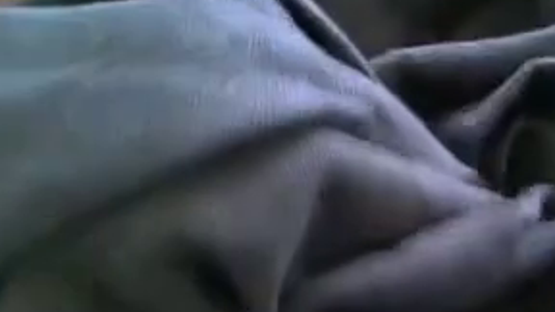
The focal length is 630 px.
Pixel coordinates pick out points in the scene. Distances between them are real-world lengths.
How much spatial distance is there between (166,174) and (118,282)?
0.017 meters

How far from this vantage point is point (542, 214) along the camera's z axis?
0.312 feet

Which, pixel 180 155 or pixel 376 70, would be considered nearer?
pixel 180 155

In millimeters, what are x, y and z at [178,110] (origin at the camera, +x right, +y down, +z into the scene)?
(-13, -6, 87)

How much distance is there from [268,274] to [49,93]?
0.126ft

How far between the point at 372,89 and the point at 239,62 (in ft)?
0.066

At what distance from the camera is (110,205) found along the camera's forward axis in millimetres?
87

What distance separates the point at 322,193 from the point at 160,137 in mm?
23

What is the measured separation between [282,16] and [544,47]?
4.3 centimetres

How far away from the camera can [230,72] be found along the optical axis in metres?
0.090

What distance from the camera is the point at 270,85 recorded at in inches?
3.52

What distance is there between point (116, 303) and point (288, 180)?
29mm

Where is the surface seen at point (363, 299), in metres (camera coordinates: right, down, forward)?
(0.012, 0.021, 0.088)

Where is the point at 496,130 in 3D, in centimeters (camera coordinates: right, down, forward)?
(3.6, -0.5, 10.2)

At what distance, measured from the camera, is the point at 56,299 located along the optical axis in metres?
0.091

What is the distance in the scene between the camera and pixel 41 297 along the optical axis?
9.1 centimetres

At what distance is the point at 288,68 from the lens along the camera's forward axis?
0.092 m

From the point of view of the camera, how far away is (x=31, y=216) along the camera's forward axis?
8.8 centimetres

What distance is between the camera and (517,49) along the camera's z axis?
10.2 centimetres
